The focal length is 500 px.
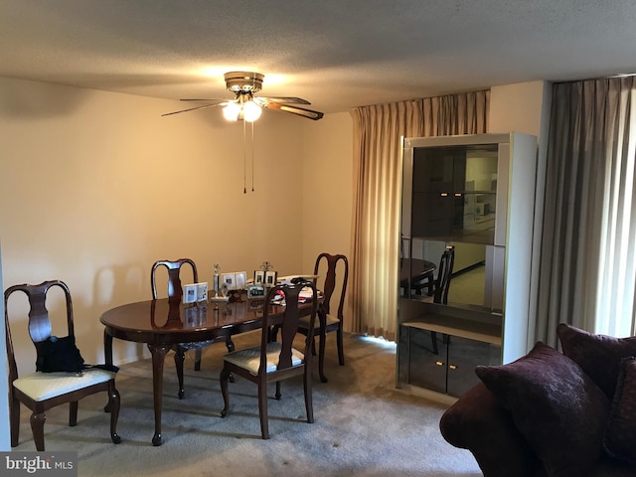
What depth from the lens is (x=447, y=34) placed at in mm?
2531

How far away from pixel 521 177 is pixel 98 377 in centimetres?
301

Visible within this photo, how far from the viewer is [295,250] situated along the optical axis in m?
5.85

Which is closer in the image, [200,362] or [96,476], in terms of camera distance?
[96,476]

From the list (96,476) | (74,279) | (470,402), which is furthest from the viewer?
(74,279)

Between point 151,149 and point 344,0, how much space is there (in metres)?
2.89

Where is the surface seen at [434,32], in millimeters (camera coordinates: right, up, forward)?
(578, 1020, 2494)

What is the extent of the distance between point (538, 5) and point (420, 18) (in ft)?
1.60

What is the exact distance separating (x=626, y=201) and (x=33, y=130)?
433cm

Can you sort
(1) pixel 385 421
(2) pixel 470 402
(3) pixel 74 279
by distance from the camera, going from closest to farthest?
(2) pixel 470 402 < (1) pixel 385 421 < (3) pixel 74 279

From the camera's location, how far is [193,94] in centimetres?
437

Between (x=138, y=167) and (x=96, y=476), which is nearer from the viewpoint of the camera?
(x=96, y=476)

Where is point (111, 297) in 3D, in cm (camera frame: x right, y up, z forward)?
(-177, -51, 434)

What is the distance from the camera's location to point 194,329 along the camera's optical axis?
3.06m

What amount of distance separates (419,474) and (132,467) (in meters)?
1.60

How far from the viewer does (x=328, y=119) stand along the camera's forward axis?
5.48 m

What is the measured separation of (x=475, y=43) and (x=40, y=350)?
10.1 feet

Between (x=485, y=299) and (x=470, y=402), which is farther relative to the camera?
(x=485, y=299)

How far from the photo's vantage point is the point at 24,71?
3.45 m

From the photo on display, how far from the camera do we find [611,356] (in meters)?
2.34

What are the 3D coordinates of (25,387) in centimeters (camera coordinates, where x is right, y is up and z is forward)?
(-165, -84, 285)

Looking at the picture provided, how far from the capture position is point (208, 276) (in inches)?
196

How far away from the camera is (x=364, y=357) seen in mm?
4680
